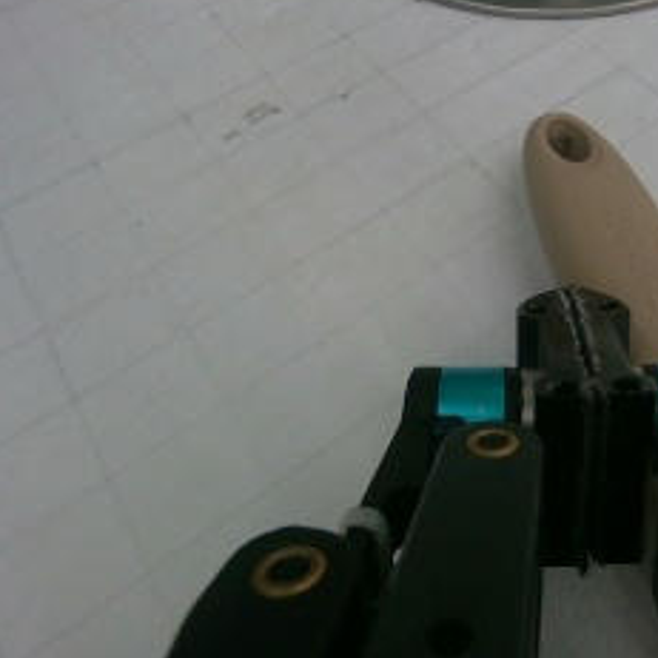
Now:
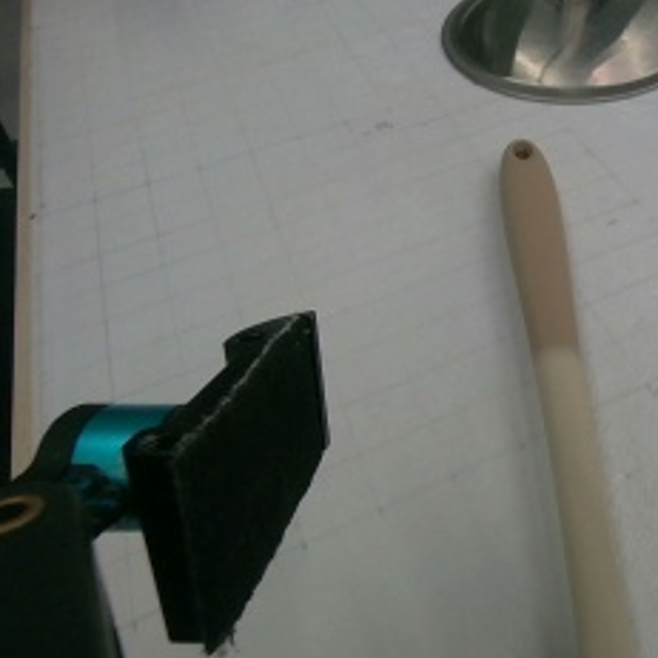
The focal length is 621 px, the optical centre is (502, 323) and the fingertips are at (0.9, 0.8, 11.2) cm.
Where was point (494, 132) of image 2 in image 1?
[482, 94]
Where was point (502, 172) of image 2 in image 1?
[532, 184]
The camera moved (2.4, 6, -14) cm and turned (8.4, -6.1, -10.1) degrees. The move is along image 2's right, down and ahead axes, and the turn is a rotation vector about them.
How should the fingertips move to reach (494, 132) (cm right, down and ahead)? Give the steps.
Match in image 1: (482, 94)
Lens distortion: small
Corrected for the turn = (482, 94) rotated by (-8.4, 6.1, 10.1) degrees = (579, 197)
Disparity in x = 579 - 494 = 85 px
Pixels from centre = 579 - 502 = 77 px
Depth = (focal length * move right - pixels from centre * move ahead) / disparity = (621 * 2.4 - 77 * (-14)) / 85 = (1490.4 - (-1078)) / 85 = 2568.4 / 85 = 30.2 cm
Right of the camera = (x - centre x) * depth / focal length = (494 - 502) * 30.2 / 621 = -0.4 cm
Down from the camera = (y - centre y) * depth / focal length = (132 - 323) * 30.2 / 621 = -9.3 cm
Offset = (right, down, depth) - fingertips = (-0.4, -9.3, 30.2) - (0.9, 0.8, 11.2) = (-1.3, -10.1, 19.0) cm
Between the fingers? no
